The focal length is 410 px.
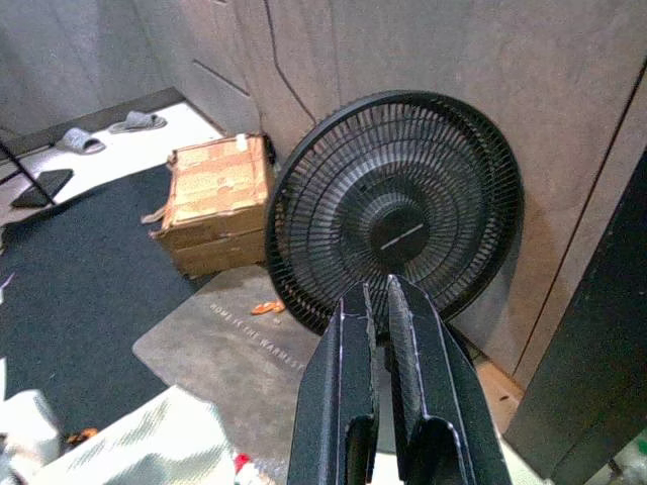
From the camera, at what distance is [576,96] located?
0.436m

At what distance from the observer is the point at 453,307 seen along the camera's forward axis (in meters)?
0.606

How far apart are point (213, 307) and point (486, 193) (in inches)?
30.75

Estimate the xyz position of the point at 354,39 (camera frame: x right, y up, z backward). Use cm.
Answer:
(4.4, 34.7, -70.1)

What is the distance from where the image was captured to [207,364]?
0.964m

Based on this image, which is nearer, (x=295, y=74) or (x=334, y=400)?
(x=334, y=400)

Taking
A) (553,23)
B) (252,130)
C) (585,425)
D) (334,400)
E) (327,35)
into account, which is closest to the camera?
(334,400)

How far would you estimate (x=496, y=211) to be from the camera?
1.785ft

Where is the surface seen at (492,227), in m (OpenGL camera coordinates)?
(0.222, 0.021, -0.558)

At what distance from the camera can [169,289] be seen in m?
1.138

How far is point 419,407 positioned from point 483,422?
1.0 centimetres

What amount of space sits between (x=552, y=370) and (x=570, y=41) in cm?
41.3

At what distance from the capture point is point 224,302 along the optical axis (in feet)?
3.571

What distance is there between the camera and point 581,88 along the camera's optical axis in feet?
1.402

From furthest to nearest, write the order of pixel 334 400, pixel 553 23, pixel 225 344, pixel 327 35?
pixel 225 344, pixel 327 35, pixel 553 23, pixel 334 400

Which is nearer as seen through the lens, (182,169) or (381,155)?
(381,155)

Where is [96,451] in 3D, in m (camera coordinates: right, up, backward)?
(-0.144, -0.129, -0.256)

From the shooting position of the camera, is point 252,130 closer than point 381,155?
No

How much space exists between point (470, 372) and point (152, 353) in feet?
3.465

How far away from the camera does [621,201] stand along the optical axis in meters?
0.390

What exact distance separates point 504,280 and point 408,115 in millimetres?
348

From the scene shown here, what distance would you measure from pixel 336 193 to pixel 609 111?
0.957ft

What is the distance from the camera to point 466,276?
59.3 cm
